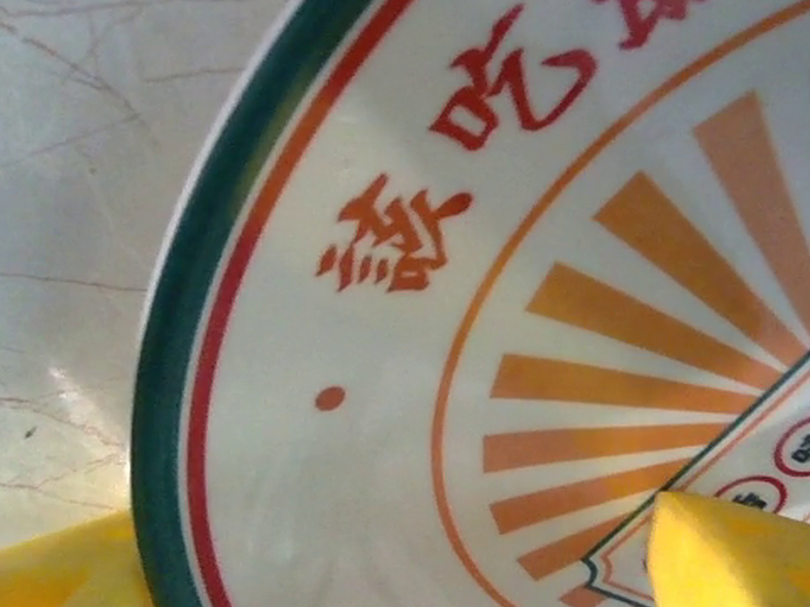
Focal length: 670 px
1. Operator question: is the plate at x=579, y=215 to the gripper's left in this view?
No.
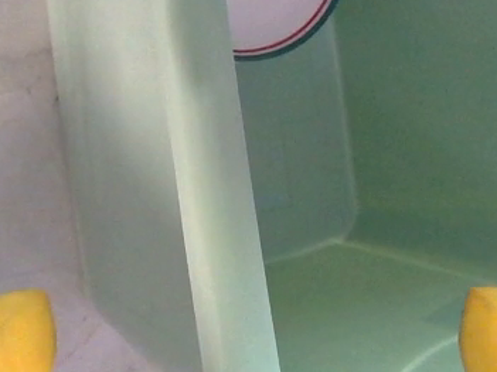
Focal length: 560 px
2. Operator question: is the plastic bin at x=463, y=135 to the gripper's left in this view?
No.
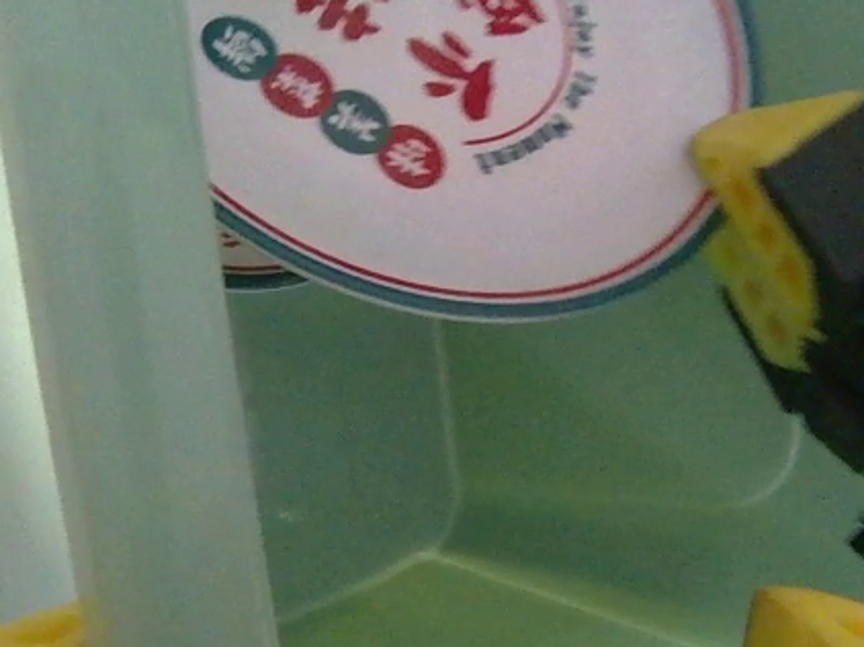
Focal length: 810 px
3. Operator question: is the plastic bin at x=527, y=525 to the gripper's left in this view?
No.
